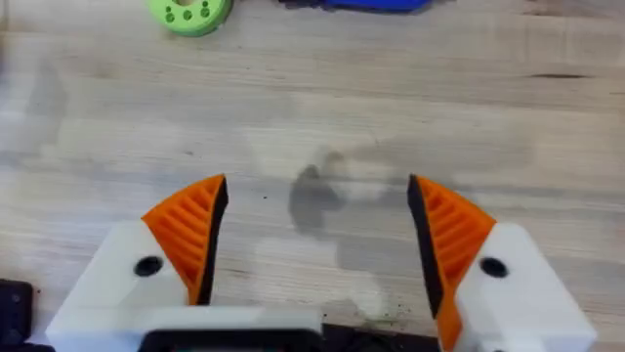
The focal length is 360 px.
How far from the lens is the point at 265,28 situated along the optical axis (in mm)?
380

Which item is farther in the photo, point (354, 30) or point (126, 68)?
point (126, 68)

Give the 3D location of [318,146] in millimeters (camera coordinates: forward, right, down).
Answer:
(379, 2, -26)

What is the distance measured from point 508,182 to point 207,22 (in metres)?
0.347

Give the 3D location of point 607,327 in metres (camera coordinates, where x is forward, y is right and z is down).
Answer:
(0.357, 0.291, 0.157)

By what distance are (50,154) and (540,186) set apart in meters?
0.535

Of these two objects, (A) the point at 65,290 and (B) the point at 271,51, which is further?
(A) the point at 65,290

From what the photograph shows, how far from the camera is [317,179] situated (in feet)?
1.250

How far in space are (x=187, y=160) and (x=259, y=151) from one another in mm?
81

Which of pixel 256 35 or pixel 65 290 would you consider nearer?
pixel 256 35

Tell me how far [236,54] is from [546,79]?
0.317 metres

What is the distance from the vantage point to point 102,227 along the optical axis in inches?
16.05

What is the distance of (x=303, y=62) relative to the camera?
378mm

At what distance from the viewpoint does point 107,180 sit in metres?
0.405

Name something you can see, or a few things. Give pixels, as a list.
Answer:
- screwdriver [353, 4]

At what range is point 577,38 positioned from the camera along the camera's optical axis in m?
0.350

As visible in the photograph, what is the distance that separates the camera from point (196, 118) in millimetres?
392

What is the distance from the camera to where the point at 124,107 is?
15.72 inches
